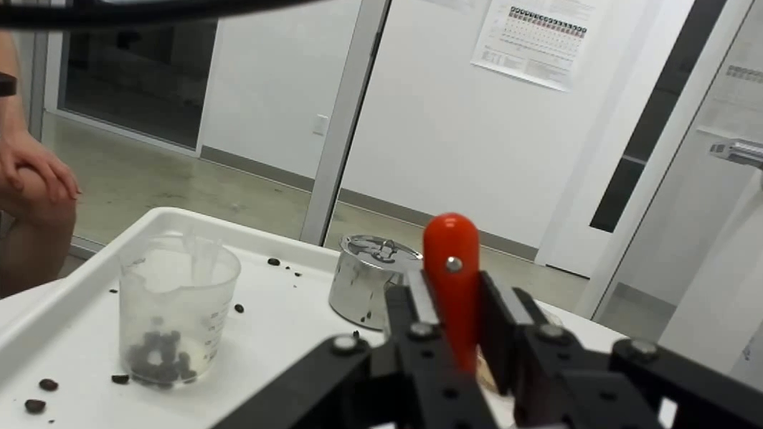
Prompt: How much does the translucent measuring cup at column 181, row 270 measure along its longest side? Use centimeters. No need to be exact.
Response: Best guess, 11 cm.

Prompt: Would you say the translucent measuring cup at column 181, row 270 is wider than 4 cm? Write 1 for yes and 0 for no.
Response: 1

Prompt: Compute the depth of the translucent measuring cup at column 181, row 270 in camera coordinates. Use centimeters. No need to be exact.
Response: Depth: 40 cm.

